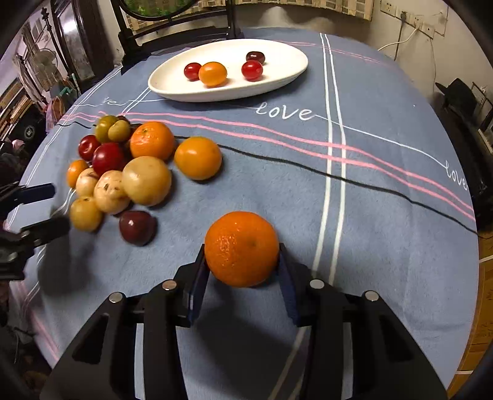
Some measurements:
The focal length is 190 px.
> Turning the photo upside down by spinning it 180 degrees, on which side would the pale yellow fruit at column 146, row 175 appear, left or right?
right
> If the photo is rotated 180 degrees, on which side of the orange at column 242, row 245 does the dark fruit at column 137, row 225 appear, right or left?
right
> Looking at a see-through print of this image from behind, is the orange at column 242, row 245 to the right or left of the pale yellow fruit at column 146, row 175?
left
